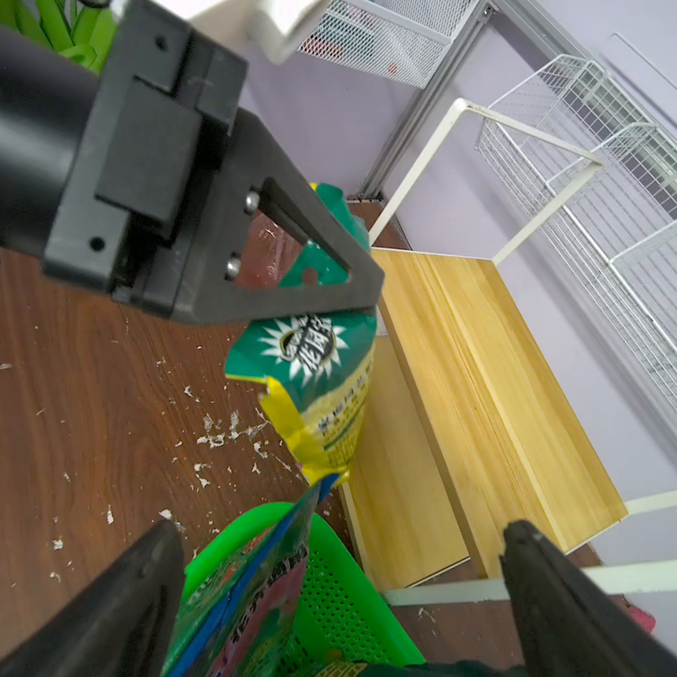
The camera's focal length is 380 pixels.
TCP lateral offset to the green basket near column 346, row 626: 5 millimeters right
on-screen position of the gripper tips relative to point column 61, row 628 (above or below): above
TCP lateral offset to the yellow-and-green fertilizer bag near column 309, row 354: 12 millimeters left
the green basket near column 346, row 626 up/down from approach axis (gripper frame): 280 millimeters down
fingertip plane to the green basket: 128 millimeters
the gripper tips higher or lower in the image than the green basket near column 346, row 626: higher
